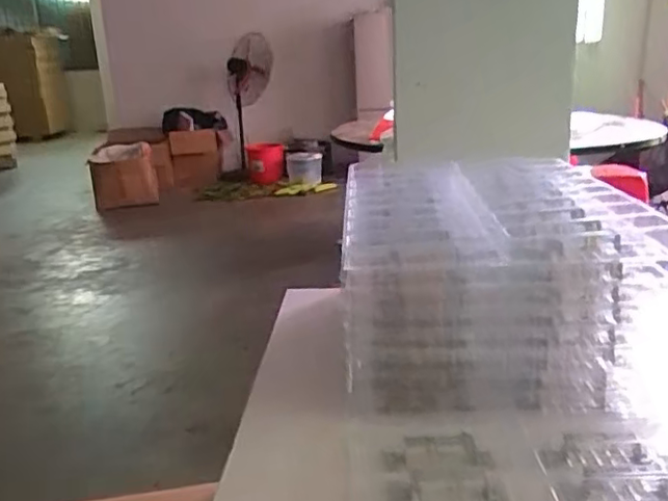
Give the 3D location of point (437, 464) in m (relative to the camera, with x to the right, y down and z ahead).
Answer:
(0.098, 0.201, 0.600)

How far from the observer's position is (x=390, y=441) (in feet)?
2.217

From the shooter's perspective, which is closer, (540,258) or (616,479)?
(616,479)

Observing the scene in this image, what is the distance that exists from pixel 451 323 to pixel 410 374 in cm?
7.3

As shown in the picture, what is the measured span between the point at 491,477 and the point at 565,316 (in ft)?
0.647

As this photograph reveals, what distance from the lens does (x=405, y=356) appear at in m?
0.699

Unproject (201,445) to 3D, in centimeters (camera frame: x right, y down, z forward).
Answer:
(-46.4, 68.0, 221.9)

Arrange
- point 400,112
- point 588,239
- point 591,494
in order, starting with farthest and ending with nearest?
point 400,112
point 588,239
point 591,494

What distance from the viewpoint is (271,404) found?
0.763 m

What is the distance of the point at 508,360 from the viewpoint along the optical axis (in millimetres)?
696

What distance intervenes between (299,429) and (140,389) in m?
1.914

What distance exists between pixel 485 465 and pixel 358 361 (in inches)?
6.81

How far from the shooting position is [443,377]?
707 mm

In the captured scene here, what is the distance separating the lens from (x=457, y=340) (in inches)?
27.46

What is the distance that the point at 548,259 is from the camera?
676 millimetres

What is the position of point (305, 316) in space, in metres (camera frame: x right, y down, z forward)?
(-0.046, 0.108, 1.047)

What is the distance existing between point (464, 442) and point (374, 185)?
0.483 m

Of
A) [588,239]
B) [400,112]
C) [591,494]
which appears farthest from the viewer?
[400,112]

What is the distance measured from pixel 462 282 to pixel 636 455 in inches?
9.15

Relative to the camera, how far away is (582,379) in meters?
0.709

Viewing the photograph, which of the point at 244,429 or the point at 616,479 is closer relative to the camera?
the point at 616,479

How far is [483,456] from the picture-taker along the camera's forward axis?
622 mm

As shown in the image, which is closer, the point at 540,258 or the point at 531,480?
the point at 531,480
